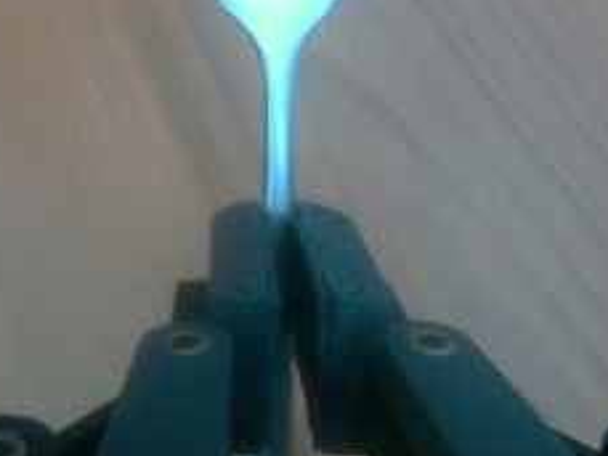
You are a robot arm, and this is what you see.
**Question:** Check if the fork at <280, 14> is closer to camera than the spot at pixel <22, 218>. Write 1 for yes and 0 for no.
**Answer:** 1

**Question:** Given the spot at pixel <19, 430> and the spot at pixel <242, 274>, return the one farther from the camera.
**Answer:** spot at pixel <242, 274>

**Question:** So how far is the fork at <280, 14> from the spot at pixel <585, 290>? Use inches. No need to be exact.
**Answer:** 4

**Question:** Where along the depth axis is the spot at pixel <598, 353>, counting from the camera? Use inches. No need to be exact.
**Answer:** 6

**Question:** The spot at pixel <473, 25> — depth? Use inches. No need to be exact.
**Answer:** 7

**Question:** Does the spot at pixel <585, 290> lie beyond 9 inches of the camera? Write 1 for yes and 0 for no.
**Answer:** 0

